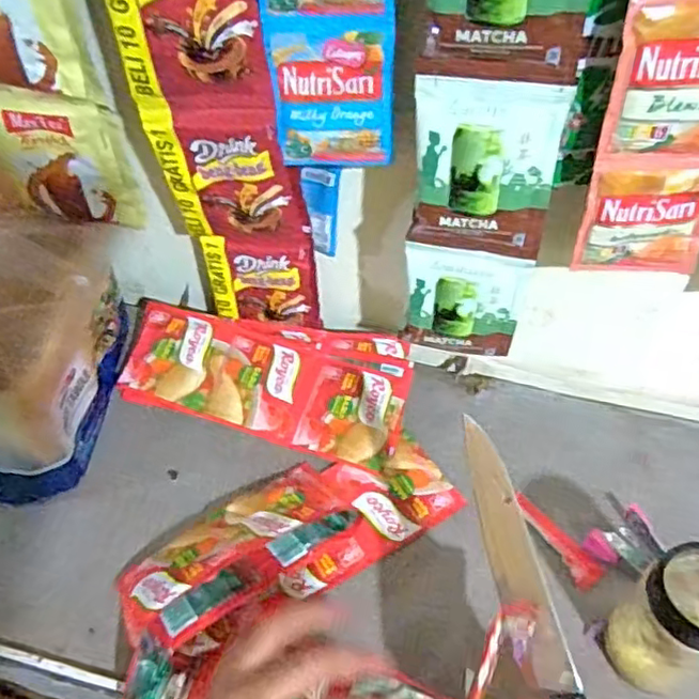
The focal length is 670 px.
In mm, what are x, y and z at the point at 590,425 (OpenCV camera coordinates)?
(193, 61, 539)

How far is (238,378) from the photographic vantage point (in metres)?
0.548

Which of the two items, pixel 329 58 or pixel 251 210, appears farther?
pixel 251 210

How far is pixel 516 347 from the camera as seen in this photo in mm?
555

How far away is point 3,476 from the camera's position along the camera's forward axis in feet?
1.588

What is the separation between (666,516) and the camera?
490 mm

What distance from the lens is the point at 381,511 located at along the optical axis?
0.491 meters

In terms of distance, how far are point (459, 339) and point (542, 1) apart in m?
0.228

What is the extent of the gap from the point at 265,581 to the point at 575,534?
0.220 m

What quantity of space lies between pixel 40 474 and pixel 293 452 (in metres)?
0.183

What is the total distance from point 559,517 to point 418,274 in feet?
0.677

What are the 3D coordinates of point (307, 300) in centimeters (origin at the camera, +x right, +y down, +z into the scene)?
(-3.5, -4.0, 55.2)

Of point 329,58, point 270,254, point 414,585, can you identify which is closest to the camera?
point 329,58

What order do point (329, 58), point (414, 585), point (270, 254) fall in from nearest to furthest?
point (329, 58) → point (414, 585) → point (270, 254)

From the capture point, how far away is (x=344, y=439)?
52.2cm

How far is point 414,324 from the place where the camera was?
19.01 inches

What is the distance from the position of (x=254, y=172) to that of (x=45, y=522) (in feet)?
0.955

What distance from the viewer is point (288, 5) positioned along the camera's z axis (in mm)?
367

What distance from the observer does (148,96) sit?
41.3cm

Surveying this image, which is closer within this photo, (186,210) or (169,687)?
(169,687)

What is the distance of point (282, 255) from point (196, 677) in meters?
0.294

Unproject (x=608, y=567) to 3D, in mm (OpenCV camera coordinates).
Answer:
(177, 148, 459)
